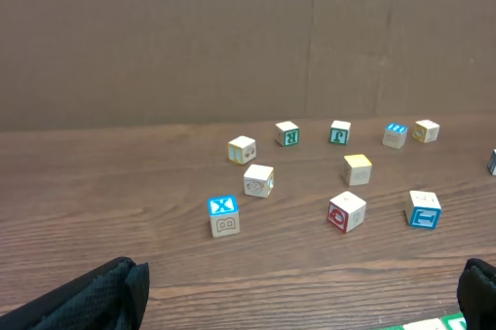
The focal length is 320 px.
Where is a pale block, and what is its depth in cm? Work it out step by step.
Pixel: (258, 174)
Edge pixels: (258, 165), (258, 196)
Apparent span = 196 − 165 = 31 px
Real span ≈ 4.0 cm
Depth = focal length × real span / apparent span = 320 × 4.0 / 31 = 41.3 cm
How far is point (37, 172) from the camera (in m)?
0.45
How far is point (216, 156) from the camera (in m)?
0.50
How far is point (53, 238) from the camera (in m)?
0.34
